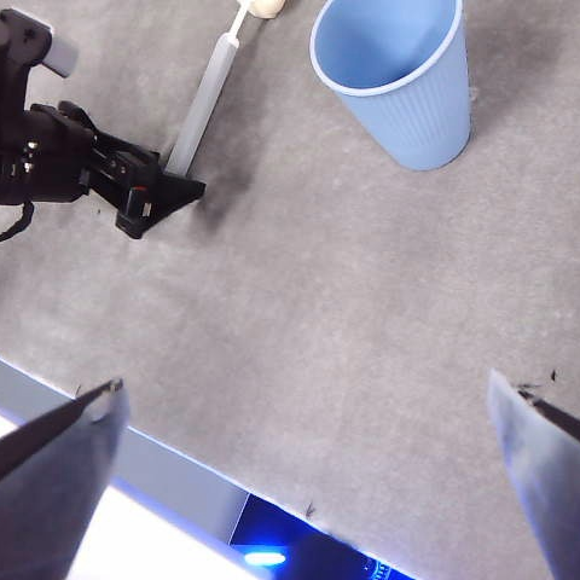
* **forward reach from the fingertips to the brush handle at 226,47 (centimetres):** 38.6
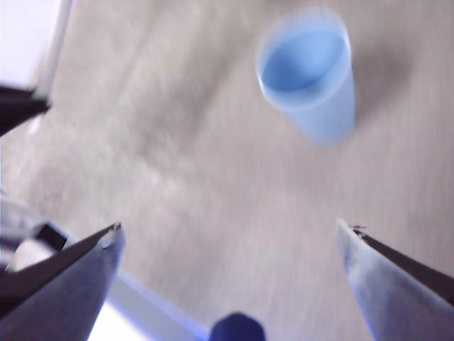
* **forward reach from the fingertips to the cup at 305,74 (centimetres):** 24.0
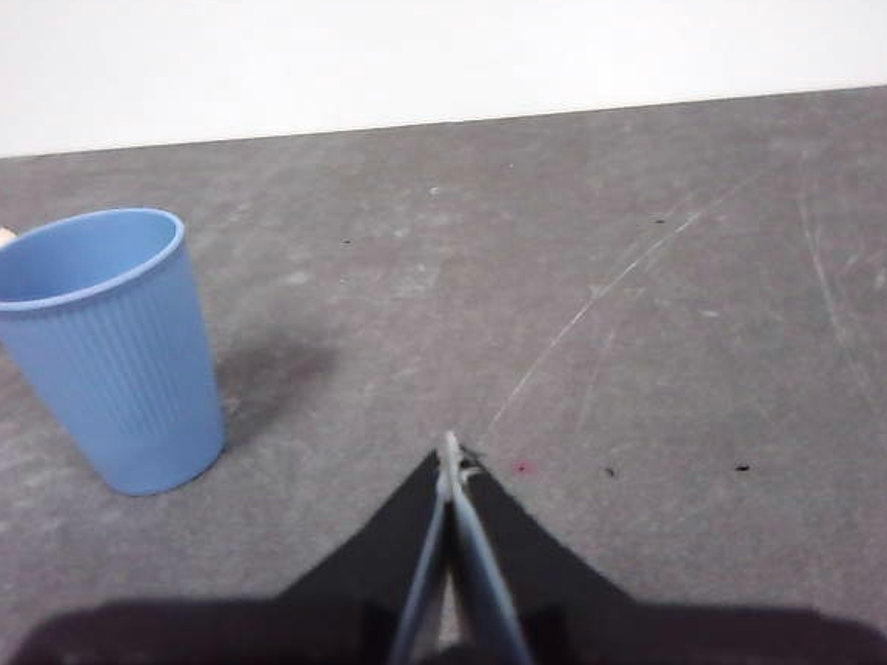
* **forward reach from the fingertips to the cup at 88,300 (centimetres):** 11.7
